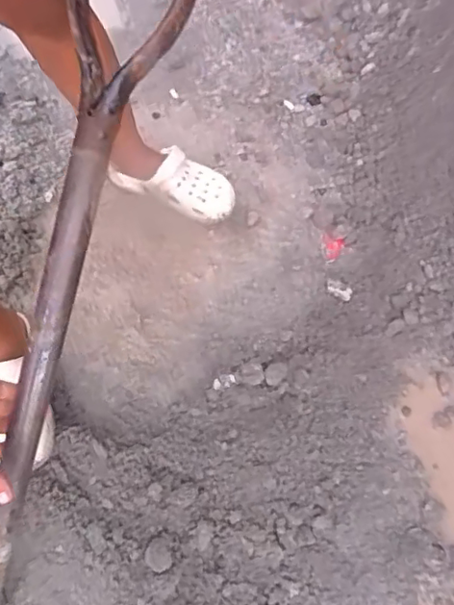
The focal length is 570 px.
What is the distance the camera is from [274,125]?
1153 millimetres

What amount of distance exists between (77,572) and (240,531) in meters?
0.224

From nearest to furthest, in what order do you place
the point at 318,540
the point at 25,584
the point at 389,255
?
the point at 25,584 → the point at 318,540 → the point at 389,255

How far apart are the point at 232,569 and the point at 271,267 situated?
49.1cm

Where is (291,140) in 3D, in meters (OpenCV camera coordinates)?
(0.130, -0.326, 1.141)

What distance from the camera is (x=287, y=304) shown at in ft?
3.231

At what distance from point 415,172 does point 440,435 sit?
0.472 m

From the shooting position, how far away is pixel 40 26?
72.4 cm

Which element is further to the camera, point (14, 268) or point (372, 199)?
point (372, 199)

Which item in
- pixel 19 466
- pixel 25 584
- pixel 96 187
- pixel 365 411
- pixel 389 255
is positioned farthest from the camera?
pixel 389 255

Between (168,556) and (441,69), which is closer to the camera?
(168,556)

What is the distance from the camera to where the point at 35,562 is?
0.666 meters

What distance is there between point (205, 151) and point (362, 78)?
0.368m

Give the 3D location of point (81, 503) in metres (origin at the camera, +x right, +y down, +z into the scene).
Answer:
(-0.175, 0.240, 0.694)

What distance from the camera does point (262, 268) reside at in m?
1.020

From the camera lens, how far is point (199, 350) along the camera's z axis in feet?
2.995

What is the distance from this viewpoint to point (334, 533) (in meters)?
0.825

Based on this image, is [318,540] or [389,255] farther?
[389,255]

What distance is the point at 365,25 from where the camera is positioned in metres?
1.257

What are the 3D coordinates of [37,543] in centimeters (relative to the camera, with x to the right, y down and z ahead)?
(-21.8, 27.7, 66.7)

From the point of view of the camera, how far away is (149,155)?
3.429 ft

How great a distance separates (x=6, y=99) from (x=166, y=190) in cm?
42.5

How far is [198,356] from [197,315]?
0.086 meters
